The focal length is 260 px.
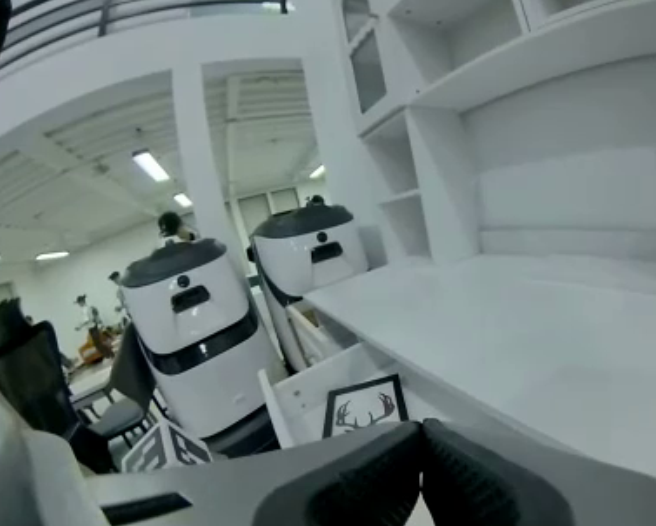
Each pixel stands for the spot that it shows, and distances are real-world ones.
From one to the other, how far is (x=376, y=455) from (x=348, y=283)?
2.958 feet

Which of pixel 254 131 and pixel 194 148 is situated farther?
pixel 254 131

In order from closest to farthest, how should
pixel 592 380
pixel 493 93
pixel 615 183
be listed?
pixel 592 380
pixel 615 183
pixel 493 93

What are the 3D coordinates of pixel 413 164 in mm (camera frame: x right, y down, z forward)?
(341, -427, 1054)

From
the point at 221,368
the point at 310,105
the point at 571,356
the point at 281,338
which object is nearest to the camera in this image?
the point at 571,356

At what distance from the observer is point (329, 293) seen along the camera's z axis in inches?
35.31

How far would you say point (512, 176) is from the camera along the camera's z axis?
0.675 metres

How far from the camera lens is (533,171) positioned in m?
0.602

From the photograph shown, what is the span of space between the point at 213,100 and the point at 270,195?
1877 mm

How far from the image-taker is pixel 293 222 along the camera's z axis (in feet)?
4.586

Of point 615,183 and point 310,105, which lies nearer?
point 615,183

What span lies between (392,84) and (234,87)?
2317 mm

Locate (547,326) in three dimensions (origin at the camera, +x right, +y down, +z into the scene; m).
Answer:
(0.334, 0.097, 0.304)

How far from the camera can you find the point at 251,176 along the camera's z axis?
432.5 cm

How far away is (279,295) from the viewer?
1428 millimetres

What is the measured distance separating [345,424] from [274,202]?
4.260m

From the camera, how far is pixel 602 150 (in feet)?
1.304

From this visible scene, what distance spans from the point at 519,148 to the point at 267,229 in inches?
47.69

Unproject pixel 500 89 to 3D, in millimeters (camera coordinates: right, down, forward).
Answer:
(452, -527, 584)

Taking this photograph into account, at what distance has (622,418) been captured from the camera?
115 mm

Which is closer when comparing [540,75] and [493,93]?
[540,75]

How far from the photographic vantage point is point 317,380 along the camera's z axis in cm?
57.6

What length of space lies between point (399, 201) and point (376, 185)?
0.360 feet
